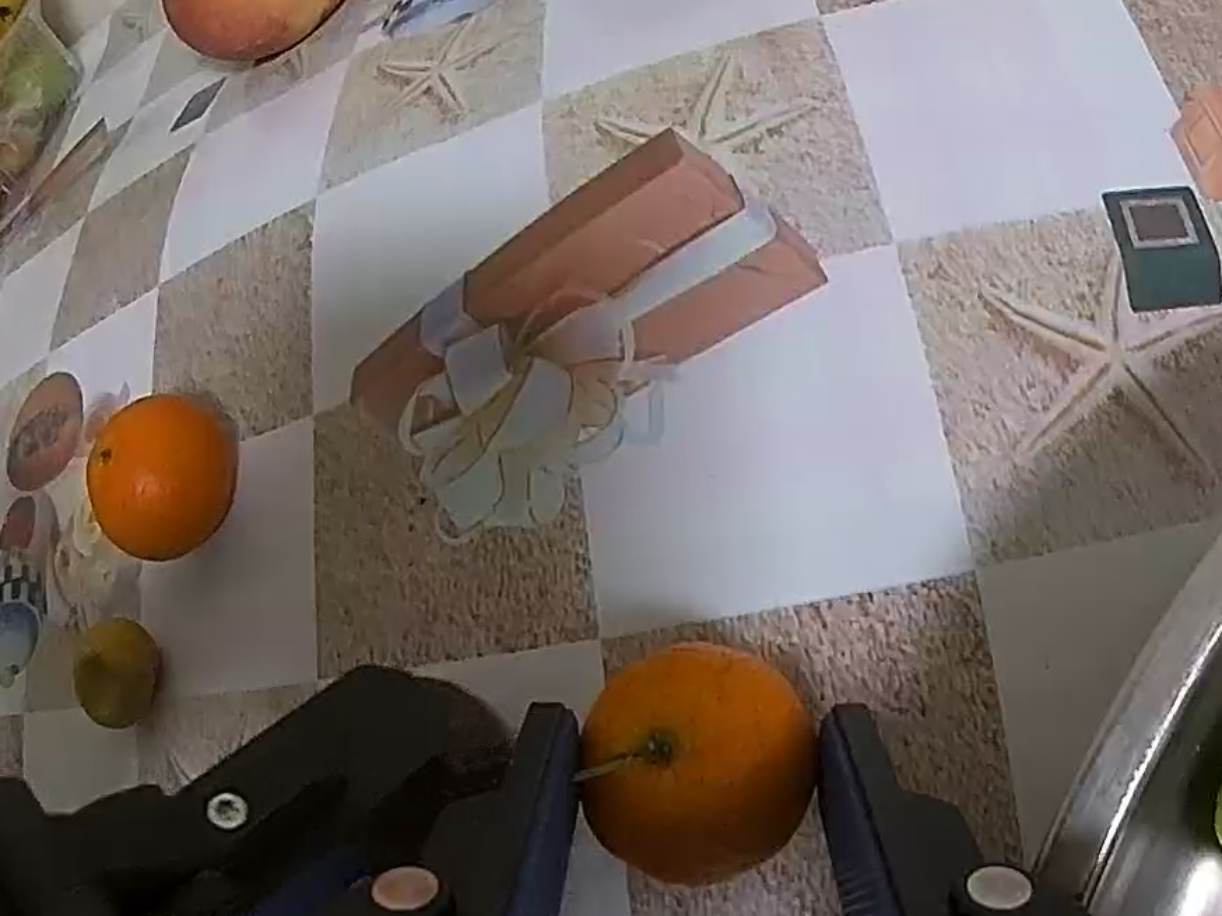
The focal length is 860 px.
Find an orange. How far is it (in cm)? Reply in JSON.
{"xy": [696, 775], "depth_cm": 11.3}
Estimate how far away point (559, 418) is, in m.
0.165
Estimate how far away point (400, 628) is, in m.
0.165
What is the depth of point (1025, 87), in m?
0.149
